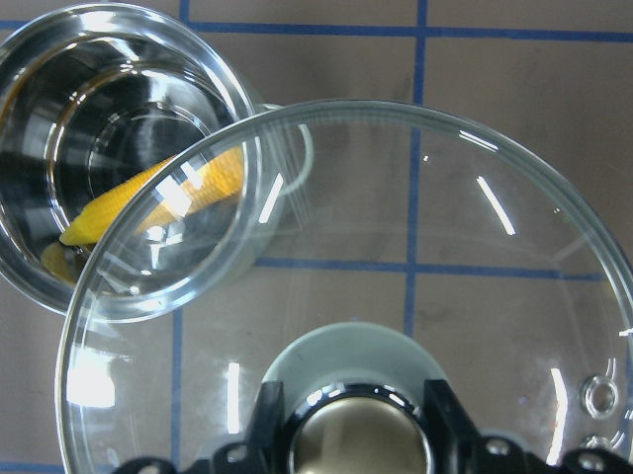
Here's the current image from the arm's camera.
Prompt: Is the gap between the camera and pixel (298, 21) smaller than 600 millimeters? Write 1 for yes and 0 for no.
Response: 1

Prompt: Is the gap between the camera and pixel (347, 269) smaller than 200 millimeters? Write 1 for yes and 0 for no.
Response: 0

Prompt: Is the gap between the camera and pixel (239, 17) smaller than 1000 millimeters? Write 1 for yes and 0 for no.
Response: 1

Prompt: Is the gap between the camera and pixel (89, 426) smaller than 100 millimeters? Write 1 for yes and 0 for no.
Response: 0

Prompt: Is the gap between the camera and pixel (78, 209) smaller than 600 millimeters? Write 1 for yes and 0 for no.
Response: 1

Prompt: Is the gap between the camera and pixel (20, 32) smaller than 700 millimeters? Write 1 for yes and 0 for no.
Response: 1

